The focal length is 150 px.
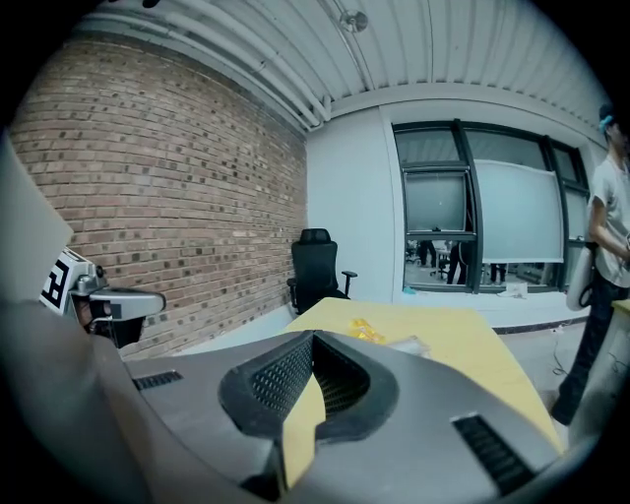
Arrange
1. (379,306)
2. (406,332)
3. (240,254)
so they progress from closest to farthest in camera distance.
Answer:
1. (406,332)
2. (379,306)
3. (240,254)

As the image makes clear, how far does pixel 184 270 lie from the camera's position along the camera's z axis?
2.376 ft

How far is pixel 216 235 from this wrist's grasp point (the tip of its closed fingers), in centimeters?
106.2

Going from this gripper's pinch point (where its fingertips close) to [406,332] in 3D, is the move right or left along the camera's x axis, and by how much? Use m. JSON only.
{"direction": "right", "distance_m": 0.261}

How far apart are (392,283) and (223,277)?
5.178 feet

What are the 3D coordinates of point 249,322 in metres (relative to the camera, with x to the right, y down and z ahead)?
(-0.556, 0.545, 1.143)

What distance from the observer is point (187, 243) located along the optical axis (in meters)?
0.737

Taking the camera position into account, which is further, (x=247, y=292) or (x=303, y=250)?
(x=303, y=250)

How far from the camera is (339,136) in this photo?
1592 mm

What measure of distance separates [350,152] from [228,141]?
1.342m

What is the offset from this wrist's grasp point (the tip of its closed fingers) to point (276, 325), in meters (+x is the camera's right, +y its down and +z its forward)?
(-0.381, 0.614, 1.271)

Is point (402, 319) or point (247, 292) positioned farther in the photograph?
point (247, 292)

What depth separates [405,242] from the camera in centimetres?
141.6

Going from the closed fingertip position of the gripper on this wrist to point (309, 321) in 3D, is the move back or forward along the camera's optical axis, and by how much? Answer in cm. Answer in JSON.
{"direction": "forward", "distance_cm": 35.8}

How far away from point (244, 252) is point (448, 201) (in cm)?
232.0

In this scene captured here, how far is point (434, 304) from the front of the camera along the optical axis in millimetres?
1369

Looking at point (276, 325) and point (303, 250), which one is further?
point (303, 250)

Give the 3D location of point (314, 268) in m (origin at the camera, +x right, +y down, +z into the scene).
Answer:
(-0.009, 0.114, 1.640)

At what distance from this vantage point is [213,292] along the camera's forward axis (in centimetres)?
88.7

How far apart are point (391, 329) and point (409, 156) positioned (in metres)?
2.229

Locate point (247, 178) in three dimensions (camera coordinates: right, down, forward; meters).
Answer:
(-0.561, -0.659, 1.086)

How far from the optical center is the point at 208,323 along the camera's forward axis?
0.838m

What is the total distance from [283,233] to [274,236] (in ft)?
0.428

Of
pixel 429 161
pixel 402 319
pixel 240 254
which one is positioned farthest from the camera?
pixel 429 161

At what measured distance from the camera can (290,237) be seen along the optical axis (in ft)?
5.316

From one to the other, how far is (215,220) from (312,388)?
1.071 m

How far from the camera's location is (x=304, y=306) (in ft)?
4.123
